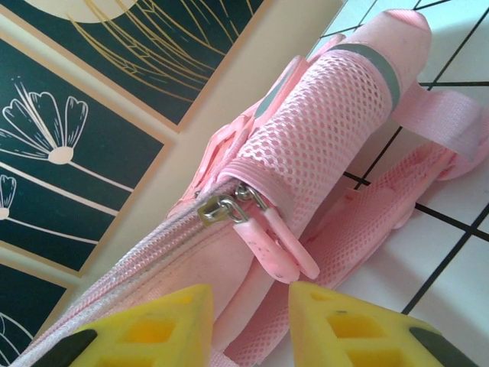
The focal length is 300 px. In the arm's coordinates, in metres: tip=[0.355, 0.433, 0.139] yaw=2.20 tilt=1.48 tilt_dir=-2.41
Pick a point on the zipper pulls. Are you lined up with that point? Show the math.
Zipper pulls: at (271, 248)
Spot straight below the gripper: below the image
Error right in the image ≈ -0.007 m
Error up in the image ≈ 0.038 m
Image right, in the arm's axes = (cos(yaw), sin(yaw)) = (cos(2.20), sin(2.20)) = (-0.589, 0.808)
Image up, in the arm's axes = (-sin(yaw), cos(yaw)) = (-0.808, -0.589)
Move = error right × image right + error up × image up = -0.007 × (-0.589, 0.808) + 0.038 × (-0.808, -0.589) = (-0.027, -0.028) m
Goal = tip + move = (0.355, 0.433) + (-0.027, -0.028) = (0.328, 0.405) m
Distance to move = √((-0.027)² + (-0.028)²) = 0.039 m
Lined up (within 0.02 m)? 0.039 ≥ 0.02, so no
